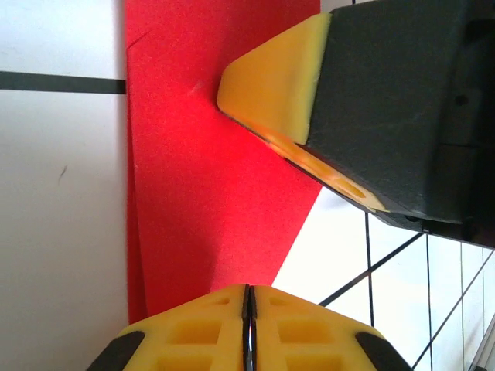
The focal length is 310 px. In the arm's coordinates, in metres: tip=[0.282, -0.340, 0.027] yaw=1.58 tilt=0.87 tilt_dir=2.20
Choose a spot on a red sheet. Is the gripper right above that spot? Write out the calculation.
Red sheet: at (219, 208)
Where the gripper would land: (214, 285)
Error right in the picture: about 0.001 m
Error up in the picture: about 0.027 m
Picture right, in the arm's axes = (cos(yaw), sin(yaw)) = (cos(1.58), sin(1.58)) = (-0.009, 1.000)
Picture up, in the arm's axes = (-sin(yaw), cos(yaw)) = (-1.000, -0.009)
Move = error right * picture right + error up * picture up = 0.001 * (-0.009, 1.000) + 0.027 * (-1.000, -0.009) = (-0.027, 0.001) m
New position = tip + move = (0.282, -0.340) + (-0.027, 0.001) = (0.255, -0.339) m
Distance to move = sqrt((-0.027)^2 + 0.001^2) = 0.027 m
Lined up (within 0.02 m)? 0.027 >= 0.02, so no
